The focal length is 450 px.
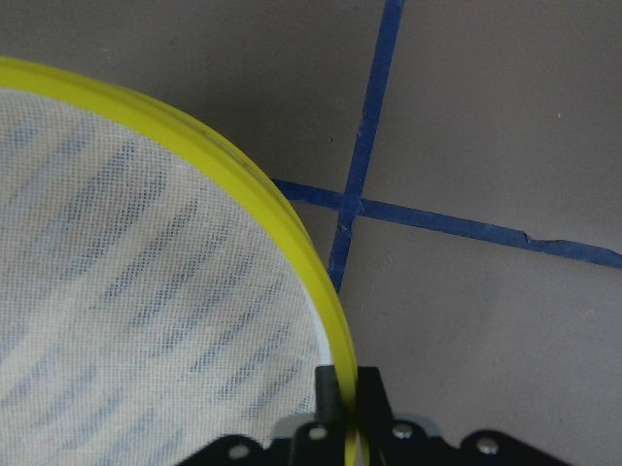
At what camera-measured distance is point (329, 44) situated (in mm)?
242

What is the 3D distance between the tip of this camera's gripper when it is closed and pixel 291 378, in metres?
0.021

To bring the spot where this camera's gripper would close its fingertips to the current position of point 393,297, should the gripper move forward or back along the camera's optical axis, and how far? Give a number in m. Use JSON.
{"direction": "forward", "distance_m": 0.107}

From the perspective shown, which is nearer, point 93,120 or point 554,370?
point 93,120

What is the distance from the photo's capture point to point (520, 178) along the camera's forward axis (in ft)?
0.833

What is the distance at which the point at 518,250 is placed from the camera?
0.858ft

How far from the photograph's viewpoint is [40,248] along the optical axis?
0.149 m

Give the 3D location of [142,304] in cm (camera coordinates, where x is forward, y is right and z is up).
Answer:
(15.7, -5.9, -2.5)

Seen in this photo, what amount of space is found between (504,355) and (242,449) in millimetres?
215

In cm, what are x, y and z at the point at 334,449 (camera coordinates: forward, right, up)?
(10.7, 0.5, -5.2)

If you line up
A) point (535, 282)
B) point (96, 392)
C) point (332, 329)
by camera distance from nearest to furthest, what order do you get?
point (332, 329)
point (96, 392)
point (535, 282)

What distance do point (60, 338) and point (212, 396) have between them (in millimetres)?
57

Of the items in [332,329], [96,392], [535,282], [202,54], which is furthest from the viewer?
[535,282]

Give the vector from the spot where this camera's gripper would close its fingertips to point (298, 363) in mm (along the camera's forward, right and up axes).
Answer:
(3, -17, 10)

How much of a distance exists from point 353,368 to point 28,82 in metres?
0.118

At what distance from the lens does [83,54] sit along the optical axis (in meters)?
0.245

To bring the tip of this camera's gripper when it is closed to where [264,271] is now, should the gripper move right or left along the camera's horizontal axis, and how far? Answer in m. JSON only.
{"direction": "left", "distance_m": 0.028}

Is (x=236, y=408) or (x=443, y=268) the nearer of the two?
(x=236, y=408)

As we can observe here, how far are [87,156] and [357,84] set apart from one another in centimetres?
15.2

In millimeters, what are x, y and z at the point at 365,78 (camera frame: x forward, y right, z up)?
(245, 29, 84)

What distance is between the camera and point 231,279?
155 millimetres

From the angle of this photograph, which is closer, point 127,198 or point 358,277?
point 127,198

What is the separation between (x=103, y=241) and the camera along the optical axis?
15.1 cm

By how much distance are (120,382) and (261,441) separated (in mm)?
56

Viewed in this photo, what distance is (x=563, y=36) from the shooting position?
24.0cm

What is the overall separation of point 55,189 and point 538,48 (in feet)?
0.791

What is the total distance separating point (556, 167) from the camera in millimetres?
253
